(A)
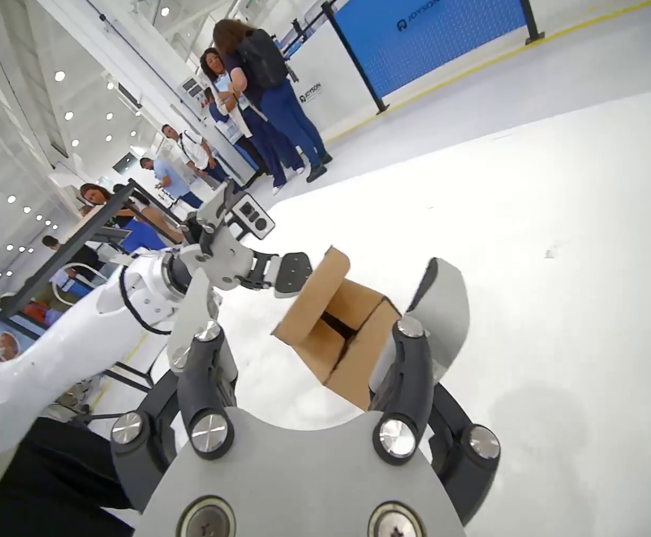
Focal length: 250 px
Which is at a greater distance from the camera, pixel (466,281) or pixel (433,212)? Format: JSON {"result": "pixel (433,212)"}
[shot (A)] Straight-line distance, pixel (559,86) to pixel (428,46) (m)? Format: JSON {"result_m": 1.347}
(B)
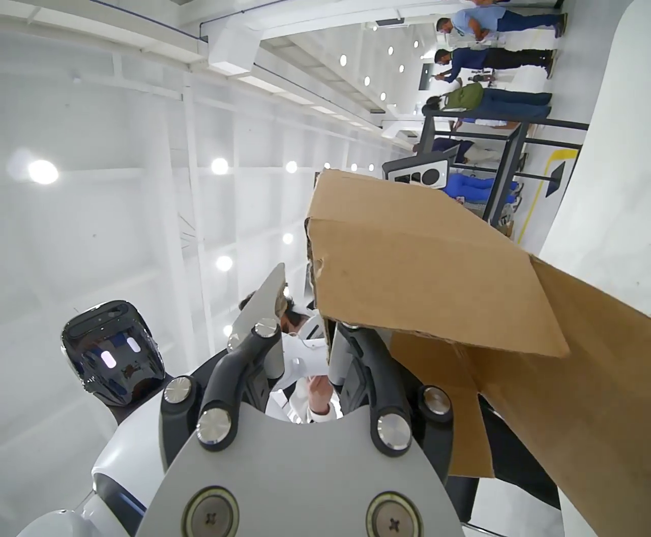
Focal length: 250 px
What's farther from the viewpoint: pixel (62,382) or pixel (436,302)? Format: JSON {"result": "pixel (62,382)"}
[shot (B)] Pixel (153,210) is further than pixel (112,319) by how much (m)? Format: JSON {"result_m": 2.693}
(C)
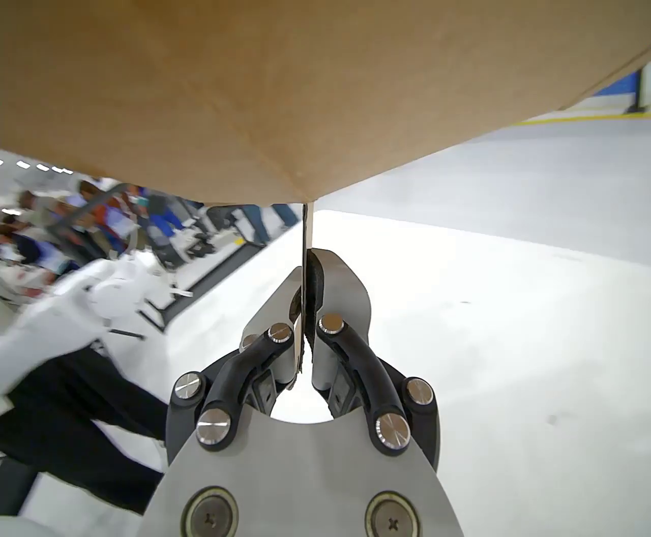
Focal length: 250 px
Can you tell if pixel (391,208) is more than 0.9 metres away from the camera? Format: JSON {"result": true}
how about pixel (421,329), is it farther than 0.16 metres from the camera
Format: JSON {"result": true}
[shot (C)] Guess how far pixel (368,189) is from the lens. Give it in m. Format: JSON {"result_m": 2.574}
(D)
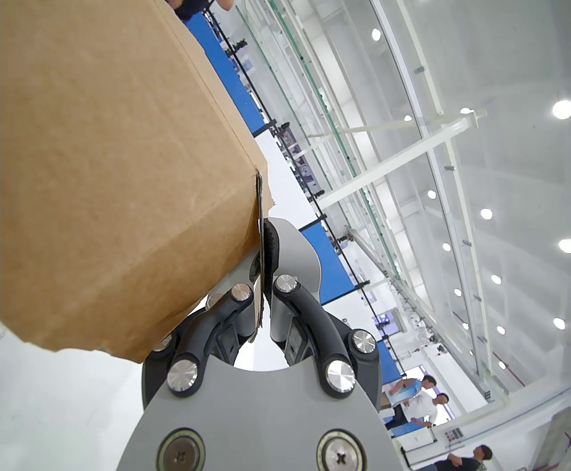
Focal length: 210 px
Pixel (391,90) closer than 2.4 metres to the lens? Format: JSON {"result": false}
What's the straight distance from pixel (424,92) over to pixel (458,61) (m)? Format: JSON {"result_m": 0.639}
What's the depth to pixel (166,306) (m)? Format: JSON {"result_m": 0.092}
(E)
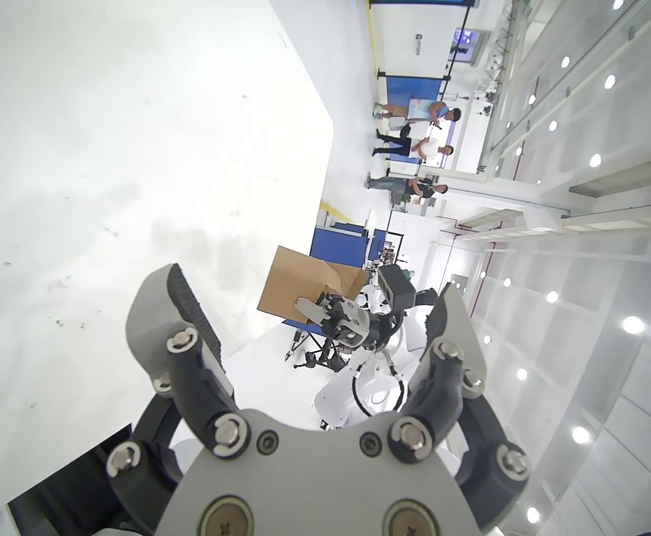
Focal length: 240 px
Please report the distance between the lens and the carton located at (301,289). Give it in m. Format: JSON {"result_m": 0.380}
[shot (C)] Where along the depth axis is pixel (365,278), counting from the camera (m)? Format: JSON {"result_m": 0.467}
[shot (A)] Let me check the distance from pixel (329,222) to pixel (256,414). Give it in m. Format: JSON {"result_m": 0.353}
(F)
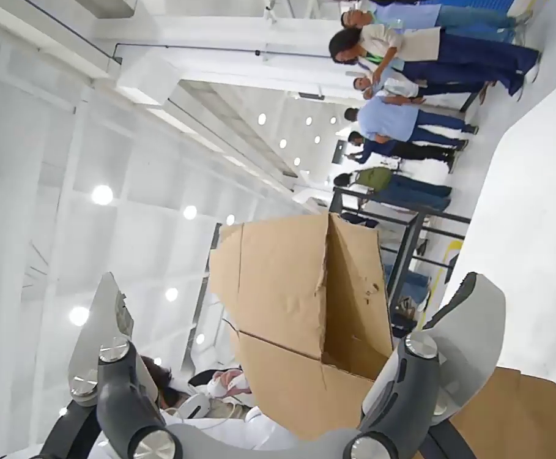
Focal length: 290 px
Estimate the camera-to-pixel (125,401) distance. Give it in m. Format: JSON {"result_m": 0.067}
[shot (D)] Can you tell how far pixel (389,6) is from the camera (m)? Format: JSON {"result_m": 3.044}
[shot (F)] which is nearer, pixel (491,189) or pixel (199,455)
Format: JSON {"result": "pixel (199,455)"}
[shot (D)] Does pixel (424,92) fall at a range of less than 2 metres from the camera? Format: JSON {"result": false}
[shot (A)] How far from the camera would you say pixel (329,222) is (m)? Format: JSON {"result_m": 0.521}
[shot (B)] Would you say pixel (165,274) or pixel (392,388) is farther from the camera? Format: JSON {"result": "pixel (165,274)"}
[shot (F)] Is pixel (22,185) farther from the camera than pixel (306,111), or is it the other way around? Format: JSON {"result": "pixel (306,111)"}
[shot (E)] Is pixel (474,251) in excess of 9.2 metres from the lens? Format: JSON {"result": false}
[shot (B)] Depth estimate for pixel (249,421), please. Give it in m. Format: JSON {"result_m": 0.061}
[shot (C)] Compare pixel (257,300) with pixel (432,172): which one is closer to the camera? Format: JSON {"result": "pixel (257,300)"}
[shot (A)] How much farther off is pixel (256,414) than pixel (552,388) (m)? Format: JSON {"result_m": 0.147}
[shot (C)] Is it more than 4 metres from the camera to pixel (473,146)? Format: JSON {"result": false}
